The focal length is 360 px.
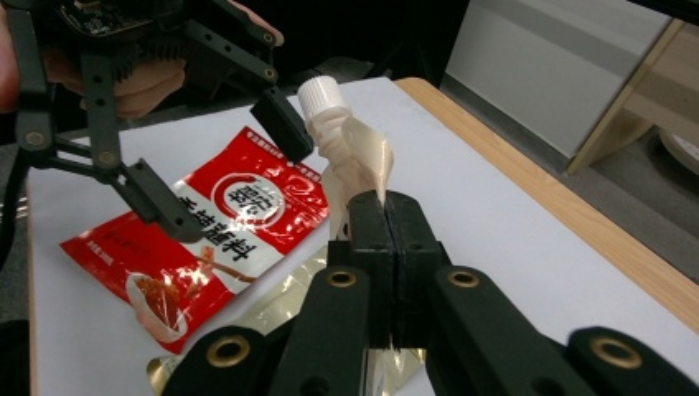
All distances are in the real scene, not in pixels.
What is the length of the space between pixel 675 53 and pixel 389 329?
143.0 cm

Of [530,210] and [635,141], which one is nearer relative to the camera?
[530,210]

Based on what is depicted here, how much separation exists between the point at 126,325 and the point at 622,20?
1475mm

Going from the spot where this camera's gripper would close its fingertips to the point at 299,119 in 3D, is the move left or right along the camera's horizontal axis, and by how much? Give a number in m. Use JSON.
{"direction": "left", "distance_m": 0.037}

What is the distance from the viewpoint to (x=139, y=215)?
0.153 m

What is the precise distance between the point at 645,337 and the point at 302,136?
1.162 ft

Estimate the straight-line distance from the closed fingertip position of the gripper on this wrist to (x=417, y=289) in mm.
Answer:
38

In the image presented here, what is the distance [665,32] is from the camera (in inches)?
40.92

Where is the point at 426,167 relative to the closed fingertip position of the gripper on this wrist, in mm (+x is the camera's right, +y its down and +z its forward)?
(89, -44, 340)

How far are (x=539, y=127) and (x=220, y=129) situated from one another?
54.73 inches

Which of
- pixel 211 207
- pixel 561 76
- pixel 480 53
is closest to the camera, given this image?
pixel 211 207

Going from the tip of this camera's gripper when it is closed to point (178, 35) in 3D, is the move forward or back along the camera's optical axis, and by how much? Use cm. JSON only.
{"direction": "forward", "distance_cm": 6.4}

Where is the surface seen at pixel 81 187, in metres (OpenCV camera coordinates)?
(-0.285, -0.011, 0.380)

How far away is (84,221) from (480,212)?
0.414 metres

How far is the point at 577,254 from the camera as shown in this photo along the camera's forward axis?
377 mm

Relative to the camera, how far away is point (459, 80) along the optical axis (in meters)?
1.728

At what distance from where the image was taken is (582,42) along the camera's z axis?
1219 millimetres

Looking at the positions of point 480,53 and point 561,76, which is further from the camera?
point 480,53

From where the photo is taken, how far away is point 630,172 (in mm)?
1486

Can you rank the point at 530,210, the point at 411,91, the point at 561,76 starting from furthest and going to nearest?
the point at 561,76 → the point at 411,91 → the point at 530,210

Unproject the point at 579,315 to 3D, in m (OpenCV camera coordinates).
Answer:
(0.213, 0.109, 0.328)

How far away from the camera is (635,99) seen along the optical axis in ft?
3.841

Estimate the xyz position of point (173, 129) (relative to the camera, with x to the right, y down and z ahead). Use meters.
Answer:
(-0.225, -0.088, 0.460)

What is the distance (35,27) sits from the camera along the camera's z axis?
148mm

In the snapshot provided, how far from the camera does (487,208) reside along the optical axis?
414 millimetres

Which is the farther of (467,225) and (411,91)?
(411,91)

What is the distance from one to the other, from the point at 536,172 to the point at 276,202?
36.0 cm
